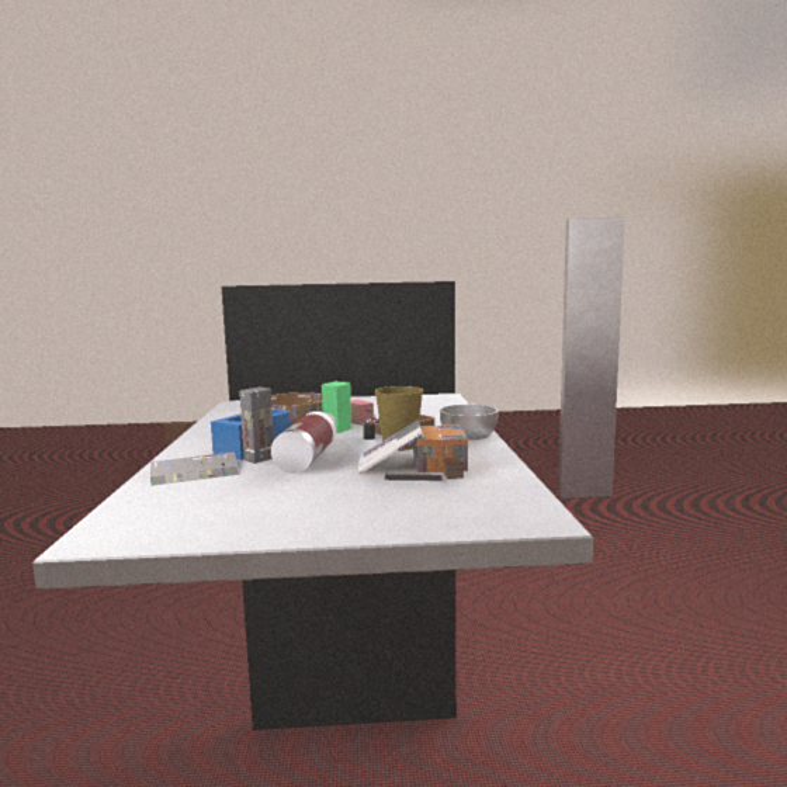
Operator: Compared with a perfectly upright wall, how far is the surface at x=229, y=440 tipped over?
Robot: 0 degrees
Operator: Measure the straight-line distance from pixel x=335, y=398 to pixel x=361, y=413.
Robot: 82 millimetres
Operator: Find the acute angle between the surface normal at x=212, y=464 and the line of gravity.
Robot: 14 degrees
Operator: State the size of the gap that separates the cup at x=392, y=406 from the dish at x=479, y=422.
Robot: 52 millimetres
